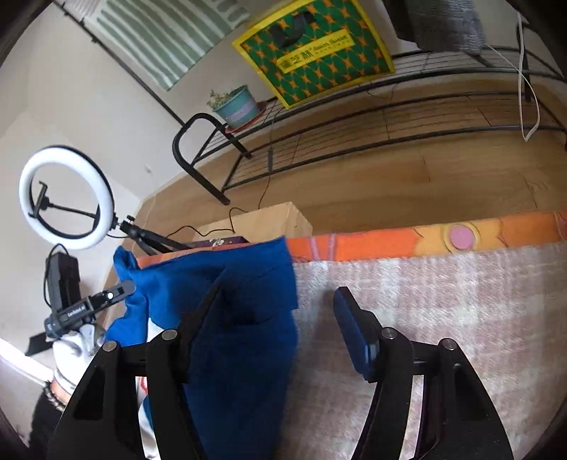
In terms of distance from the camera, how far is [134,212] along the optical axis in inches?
84.99

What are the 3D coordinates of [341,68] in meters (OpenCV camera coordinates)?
(0.149, -0.409, 0.396)

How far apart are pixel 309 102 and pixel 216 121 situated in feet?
1.818

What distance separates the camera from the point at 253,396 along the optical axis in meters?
0.104

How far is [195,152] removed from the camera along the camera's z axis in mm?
1383

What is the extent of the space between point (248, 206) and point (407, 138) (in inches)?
24.44

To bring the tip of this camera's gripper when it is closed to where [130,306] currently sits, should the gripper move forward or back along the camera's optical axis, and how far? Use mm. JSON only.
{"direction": "forward", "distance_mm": 82}

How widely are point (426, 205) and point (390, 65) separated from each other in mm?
357

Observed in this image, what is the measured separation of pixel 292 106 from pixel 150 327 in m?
0.622

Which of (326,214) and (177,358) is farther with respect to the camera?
(326,214)

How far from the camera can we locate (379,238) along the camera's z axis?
12.6 cm

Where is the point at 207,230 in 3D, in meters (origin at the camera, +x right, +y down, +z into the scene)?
(-0.249, -0.021, 0.710)

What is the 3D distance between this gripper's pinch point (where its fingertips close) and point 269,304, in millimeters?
11

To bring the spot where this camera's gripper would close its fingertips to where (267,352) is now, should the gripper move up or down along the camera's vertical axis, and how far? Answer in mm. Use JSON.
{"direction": "down", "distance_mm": 34}

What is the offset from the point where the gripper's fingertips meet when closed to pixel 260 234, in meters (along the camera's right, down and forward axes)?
(-0.048, -0.041, 0.393)

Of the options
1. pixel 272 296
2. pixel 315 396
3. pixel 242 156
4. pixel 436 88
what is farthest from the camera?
pixel 242 156

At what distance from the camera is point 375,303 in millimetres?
107

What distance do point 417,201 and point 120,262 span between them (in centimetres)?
60.7

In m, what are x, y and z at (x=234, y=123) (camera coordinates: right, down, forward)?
(-0.161, -0.392, 0.671)

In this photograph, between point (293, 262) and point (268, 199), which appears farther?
point (268, 199)

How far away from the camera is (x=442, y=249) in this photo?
0.098m

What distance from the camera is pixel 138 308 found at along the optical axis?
0.696 ft

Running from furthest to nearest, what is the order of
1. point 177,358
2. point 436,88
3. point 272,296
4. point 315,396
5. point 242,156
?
point 242,156 > point 436,88 > point 272,296 > point 315,396 > point 177,358

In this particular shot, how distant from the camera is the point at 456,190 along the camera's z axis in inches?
15.63

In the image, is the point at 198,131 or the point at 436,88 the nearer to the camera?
the point at 436,88

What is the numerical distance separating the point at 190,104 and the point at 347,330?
50.87 inches

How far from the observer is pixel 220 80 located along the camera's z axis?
2.663ft
